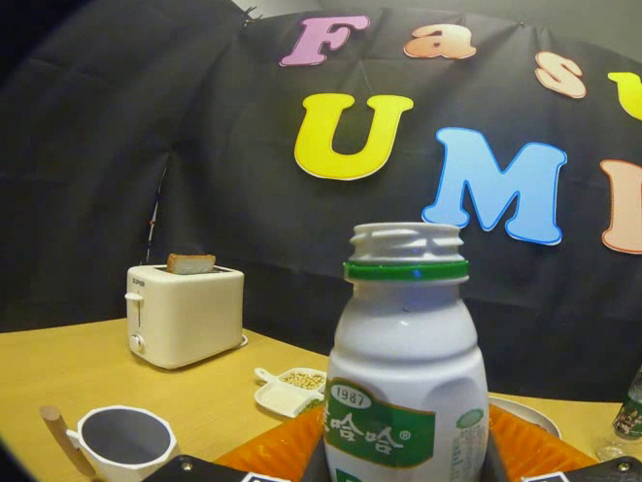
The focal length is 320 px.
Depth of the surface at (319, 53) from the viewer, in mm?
882 millimetres
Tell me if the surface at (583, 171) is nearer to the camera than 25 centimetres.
no
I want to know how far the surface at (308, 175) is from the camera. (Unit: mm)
817 millimetres
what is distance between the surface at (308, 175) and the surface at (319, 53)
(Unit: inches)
20.3 inches
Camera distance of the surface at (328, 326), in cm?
75.1 centimetres
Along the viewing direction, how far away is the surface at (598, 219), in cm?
54.2 centimetres
